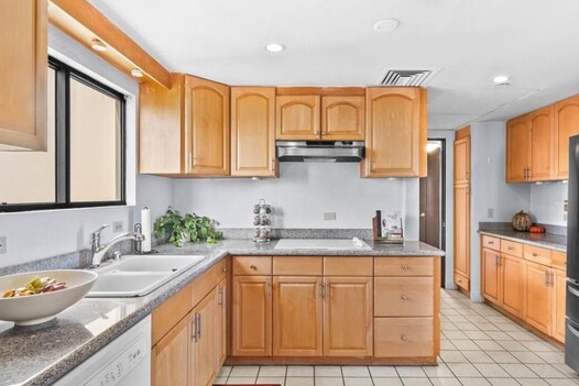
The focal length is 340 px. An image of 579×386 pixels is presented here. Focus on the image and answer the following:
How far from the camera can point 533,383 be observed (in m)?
2.30

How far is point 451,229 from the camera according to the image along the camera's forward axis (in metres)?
4.69

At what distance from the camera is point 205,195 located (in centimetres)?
337

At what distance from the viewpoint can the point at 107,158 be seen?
2.54 m

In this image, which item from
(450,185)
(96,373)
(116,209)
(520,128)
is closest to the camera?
(96,373)

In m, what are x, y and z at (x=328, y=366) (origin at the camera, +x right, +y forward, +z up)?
(0.31, 2.65, -1.37)

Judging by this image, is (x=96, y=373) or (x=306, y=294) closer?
(x=96, y=373)

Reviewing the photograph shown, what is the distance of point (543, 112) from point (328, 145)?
2443 millimetres

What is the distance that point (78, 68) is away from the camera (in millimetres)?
2128

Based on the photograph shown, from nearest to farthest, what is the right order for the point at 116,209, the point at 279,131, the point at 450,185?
the point at 116,209, the point at 279,131, the point at 450,185

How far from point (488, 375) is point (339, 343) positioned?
112cm

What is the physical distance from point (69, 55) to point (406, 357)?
2986 millimetres

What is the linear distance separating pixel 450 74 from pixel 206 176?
2216 mm

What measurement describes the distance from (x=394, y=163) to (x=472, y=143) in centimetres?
195

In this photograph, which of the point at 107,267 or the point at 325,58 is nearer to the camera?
the point at 107,267

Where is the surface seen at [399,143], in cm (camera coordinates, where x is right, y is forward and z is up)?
(95, 293, 42)

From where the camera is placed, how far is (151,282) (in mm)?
1908

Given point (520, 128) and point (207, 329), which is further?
point (520, 128)

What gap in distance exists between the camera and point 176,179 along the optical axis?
3.37m

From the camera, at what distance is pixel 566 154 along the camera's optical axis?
315 centimetres

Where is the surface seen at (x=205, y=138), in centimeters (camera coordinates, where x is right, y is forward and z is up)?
(-68, 287, 44)

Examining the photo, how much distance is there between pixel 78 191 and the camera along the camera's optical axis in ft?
7.26

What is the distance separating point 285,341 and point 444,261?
126 inches
